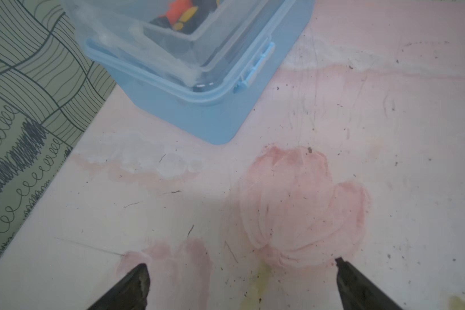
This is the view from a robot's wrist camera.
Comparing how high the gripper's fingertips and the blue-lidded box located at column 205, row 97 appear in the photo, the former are lower.
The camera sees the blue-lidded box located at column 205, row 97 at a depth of 5 in.
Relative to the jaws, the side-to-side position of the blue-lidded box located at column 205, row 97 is 1 in left.
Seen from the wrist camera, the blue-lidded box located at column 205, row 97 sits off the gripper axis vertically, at 3 in up.
